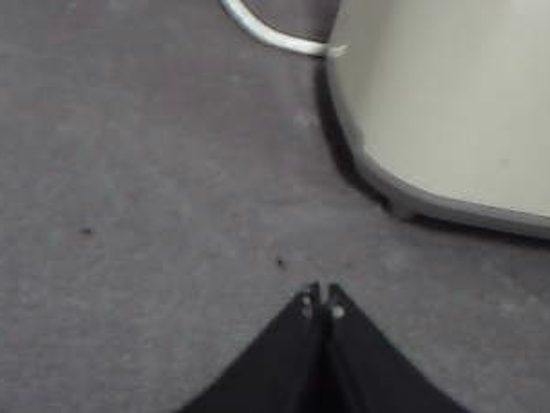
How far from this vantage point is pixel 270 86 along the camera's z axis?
425 millimetres

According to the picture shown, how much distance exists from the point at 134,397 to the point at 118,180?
10.6 centimetres

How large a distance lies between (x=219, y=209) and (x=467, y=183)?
10.2cm

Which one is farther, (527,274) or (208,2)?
(208,2)

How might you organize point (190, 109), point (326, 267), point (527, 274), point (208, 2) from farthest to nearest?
point (208, 2) > point (190, 109) > point (527, 274) > point (326, 267)

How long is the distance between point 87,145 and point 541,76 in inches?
7.36

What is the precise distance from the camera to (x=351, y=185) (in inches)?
14.65

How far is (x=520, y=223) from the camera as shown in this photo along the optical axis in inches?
13.79

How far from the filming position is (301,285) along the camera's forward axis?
313 mm

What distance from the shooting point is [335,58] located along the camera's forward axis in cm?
40.2

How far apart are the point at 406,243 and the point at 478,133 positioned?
2.30 inches

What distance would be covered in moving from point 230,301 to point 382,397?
20.6 centimetres

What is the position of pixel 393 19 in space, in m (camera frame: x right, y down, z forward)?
(0.047, -0.075, 0.323)

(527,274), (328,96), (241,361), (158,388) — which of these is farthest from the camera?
(328,96)

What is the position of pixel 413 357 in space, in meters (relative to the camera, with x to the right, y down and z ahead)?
(0.050, 0.054, 0.298)

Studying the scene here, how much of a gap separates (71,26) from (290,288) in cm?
20.1

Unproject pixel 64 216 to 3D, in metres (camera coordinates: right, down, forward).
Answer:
(-0.078, 0.003, 0.313)

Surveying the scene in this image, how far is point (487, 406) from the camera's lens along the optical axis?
0.288 m

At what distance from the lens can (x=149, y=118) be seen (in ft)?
1.231

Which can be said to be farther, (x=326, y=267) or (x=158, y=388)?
(x=326, y=267)

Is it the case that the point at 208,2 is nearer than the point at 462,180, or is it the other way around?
the point at 462,180

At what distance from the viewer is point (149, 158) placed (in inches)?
13.91

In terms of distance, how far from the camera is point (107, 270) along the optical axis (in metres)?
0.297
